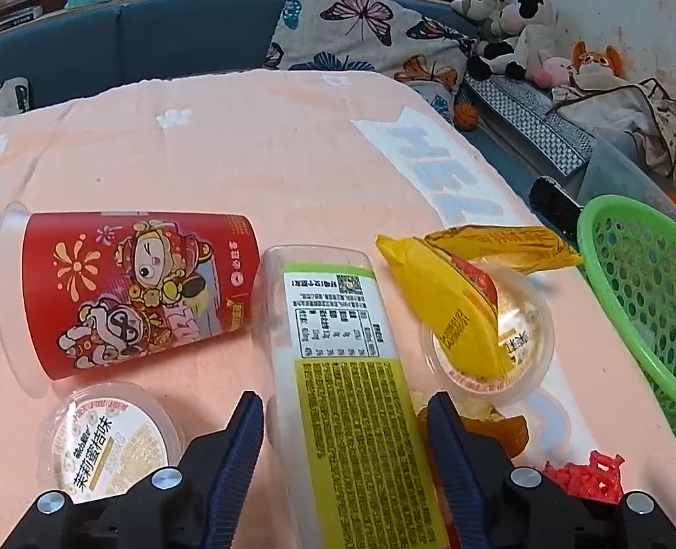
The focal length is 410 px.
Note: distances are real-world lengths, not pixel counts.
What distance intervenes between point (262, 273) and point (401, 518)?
0.096 m

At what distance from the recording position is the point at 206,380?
0.183 metres

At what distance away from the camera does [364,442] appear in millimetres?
104

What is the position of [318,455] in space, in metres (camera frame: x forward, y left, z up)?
(0.099, 0.005, -0.047)

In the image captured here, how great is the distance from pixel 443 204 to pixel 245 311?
19.7cm

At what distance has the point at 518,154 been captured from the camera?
3.420 feet

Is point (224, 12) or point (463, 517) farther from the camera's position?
point (224, 12)

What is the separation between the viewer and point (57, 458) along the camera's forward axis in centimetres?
11.9

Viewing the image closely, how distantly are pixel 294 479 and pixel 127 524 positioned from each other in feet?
0.153

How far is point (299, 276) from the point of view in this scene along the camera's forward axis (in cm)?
13.7

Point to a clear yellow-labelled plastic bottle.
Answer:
(354, 425)

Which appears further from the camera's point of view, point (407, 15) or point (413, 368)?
point (407, 15)

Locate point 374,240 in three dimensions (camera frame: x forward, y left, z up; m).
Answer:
(0.269, -0.024, 0.023)

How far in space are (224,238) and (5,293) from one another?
97mm

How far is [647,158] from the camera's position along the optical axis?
76.5 cm

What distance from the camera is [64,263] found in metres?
0.131

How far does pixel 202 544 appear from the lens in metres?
0.059

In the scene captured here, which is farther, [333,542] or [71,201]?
[71,201]
